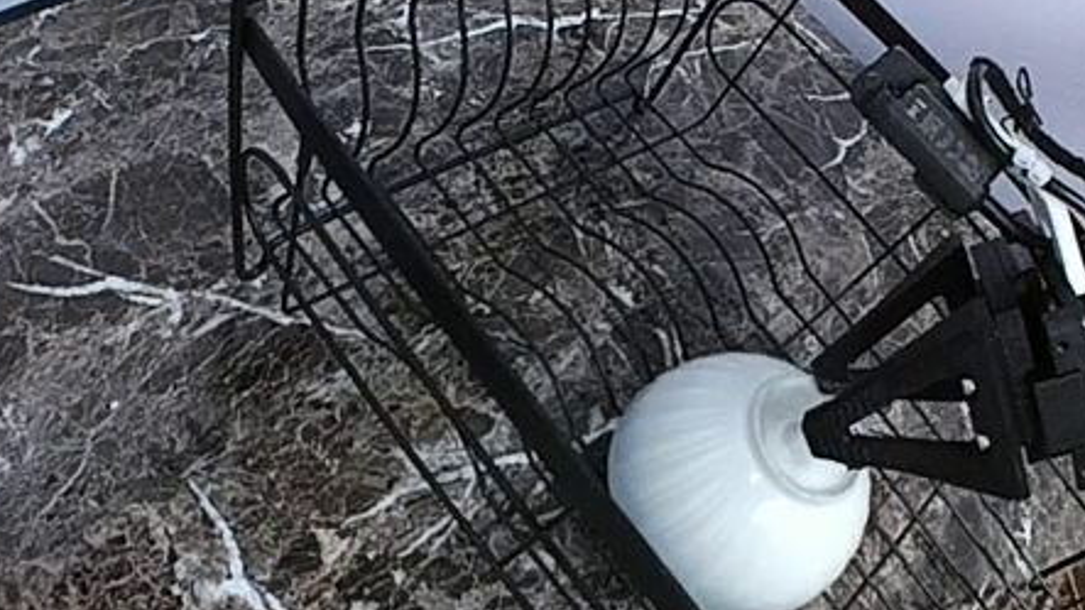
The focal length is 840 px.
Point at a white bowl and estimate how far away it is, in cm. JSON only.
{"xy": [755, 520], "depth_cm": 29.4}
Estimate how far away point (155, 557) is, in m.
0.292
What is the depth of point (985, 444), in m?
0.244
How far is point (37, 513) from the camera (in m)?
0.282
